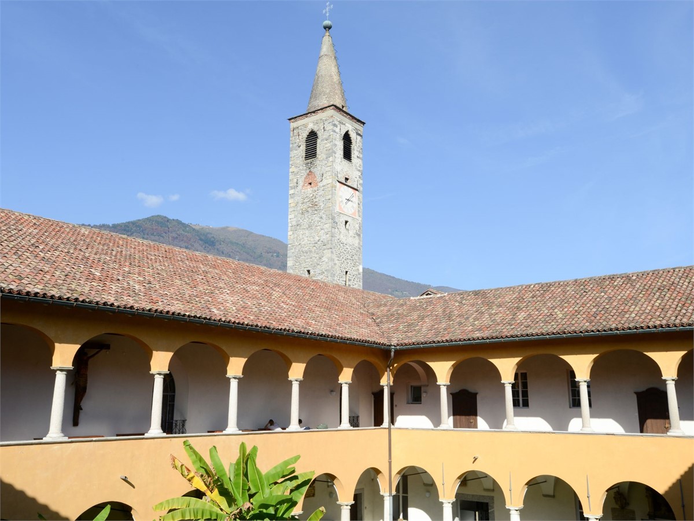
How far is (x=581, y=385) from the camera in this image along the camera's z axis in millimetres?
16656

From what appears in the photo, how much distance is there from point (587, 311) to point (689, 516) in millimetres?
5545

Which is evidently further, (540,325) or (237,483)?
(540,325)

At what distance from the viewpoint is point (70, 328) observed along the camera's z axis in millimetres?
12688

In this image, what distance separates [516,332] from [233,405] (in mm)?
8036

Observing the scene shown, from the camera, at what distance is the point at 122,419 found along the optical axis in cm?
1570

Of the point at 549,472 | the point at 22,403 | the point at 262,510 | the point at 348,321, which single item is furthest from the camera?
the point at 348,321

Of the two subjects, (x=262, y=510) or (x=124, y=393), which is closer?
(x=262, y=510)

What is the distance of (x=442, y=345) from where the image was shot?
726 inches

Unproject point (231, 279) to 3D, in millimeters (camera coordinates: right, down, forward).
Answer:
(-3490, 566, 18406)

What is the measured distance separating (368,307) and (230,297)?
25.8 ft

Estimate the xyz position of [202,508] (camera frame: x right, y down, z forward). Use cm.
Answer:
(-265, 453, 1119)

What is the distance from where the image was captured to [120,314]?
43.8 ft

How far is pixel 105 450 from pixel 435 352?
10352mm

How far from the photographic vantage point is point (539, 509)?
19.6 metres

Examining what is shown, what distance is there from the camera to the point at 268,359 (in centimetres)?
1938

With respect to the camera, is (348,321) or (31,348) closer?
(31,348)

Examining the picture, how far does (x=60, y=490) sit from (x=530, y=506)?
566 inches

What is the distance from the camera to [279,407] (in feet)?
63.7

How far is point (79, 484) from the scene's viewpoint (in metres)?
12.1

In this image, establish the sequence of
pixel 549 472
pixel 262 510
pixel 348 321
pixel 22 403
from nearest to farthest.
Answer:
pixel 262 510
pixel 22 403
pixel 549 472
pixel 348 321

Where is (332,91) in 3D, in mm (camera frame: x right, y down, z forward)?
(-780, -9318, 33688)

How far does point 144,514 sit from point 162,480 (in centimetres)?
76
